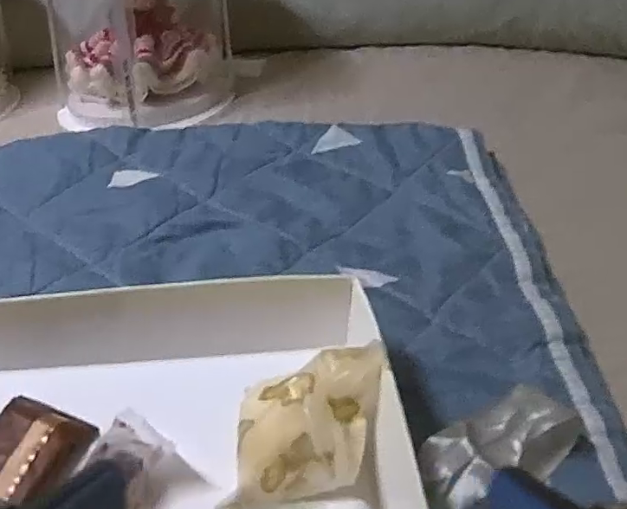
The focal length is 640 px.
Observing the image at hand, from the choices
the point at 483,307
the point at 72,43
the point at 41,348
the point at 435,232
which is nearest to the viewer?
the point at 41,348

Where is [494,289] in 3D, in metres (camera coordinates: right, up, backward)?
(0.122, -0.022, -0.420)

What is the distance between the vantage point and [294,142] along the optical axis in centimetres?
55.8

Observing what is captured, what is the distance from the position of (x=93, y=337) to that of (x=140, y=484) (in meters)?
0.101

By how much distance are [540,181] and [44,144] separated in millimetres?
455

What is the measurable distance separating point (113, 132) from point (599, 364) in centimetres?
45.1

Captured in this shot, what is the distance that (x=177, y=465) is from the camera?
0.307 meters

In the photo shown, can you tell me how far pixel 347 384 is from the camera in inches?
11.56

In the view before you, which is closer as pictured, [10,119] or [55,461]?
[55,461]

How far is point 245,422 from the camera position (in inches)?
11.64

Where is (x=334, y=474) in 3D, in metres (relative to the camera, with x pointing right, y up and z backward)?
(0.010, -0.101, -0.283)

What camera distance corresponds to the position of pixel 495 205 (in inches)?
19.44

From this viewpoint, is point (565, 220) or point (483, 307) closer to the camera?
point (483, 307)

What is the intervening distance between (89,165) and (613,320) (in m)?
0.432

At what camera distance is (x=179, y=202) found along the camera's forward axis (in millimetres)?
487

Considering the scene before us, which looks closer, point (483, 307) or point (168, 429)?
point (168, 429)

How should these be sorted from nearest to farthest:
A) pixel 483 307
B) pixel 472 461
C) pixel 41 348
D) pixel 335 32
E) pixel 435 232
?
pixel 472 461
pixel 41 348
pixel 483 307
pixel 435 232
pixel 335 32

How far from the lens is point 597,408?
34.2 cm

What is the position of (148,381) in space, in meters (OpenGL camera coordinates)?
(-0.094, -0.071, -0.352)

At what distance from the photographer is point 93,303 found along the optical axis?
1.120ft

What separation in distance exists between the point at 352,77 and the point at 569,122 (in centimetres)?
25.9

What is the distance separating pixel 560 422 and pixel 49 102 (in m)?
0.673

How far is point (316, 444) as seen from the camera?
0.282 meters
